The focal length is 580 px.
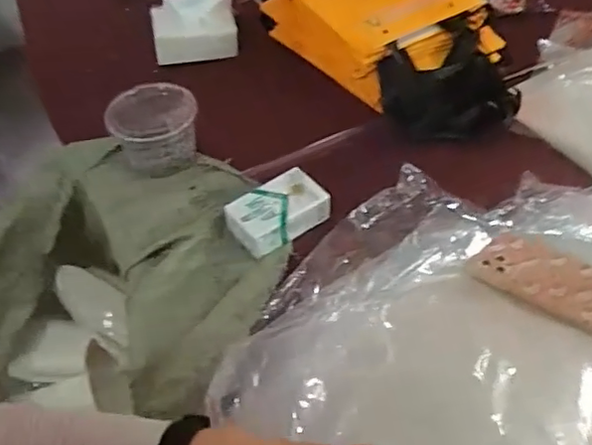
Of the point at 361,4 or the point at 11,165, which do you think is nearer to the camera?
the point at 361,4

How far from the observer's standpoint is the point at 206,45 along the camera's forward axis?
2.962 ft

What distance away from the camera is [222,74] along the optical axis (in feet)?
3.045

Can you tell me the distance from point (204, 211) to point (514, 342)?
1.196ft

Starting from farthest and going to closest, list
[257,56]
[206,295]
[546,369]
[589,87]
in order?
1. [257,56]
2. [589,87]
3. [206,295]
4. [546,369]

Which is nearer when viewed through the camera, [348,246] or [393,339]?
[393,339]

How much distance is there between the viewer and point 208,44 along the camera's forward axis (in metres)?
0.903

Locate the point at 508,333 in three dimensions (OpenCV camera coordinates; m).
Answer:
(0.201, 0.105, 0.554)

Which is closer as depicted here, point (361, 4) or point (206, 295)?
point (206, 295)

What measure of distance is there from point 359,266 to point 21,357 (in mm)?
498

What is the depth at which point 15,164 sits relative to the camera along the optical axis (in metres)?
1.626

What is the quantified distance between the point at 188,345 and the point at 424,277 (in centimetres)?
25.1

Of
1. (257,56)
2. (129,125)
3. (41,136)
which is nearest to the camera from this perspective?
(129,125)

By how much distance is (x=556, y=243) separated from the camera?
628mm

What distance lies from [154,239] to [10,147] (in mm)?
1143

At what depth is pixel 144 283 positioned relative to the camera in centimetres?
64.6

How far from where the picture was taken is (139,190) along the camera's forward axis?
2.410ft

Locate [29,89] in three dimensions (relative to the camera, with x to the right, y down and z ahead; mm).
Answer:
(-688, -342, 1508)

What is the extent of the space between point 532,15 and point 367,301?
673 mm

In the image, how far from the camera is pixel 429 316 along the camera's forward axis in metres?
0.563

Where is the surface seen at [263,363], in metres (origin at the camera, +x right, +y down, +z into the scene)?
(-0.030, 0.128, 0.534)

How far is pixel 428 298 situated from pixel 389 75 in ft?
1.091

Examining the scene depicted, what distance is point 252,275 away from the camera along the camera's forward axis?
630mm
